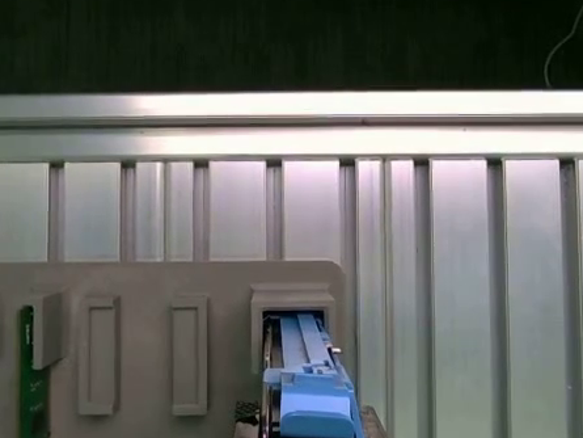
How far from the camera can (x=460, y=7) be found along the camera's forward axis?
111.1cm

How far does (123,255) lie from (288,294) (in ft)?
0.308

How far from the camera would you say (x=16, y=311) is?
0.867ft

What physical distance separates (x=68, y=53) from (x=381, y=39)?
0.673 meters

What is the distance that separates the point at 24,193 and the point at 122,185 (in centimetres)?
5.4

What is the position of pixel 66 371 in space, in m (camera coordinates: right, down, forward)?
(-0.116, 0.079, 0.265)

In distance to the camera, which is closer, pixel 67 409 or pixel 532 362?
pixel 67 409

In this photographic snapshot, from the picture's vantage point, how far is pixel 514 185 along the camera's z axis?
285mm

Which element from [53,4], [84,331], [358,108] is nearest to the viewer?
[84,331]

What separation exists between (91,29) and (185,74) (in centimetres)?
22.7

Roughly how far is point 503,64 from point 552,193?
943 mm

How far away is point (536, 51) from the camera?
3.676 ft

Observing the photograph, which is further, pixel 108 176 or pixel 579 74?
pixel 579 74

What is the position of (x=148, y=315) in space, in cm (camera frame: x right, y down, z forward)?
(-7.4, 4.9, 26.6)

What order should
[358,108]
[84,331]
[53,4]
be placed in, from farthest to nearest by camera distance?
[53,4], [358,108], [84,331]

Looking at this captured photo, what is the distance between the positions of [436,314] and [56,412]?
206 mm

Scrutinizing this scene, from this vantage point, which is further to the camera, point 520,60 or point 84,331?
point 520,60

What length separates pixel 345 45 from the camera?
109.8 cm

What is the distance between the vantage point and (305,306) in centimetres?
23.8

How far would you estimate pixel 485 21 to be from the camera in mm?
1114

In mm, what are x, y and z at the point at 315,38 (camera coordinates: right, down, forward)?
(50, -386, 1095)

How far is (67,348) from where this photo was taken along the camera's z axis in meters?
0.264

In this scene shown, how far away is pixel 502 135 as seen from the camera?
0.284 meters
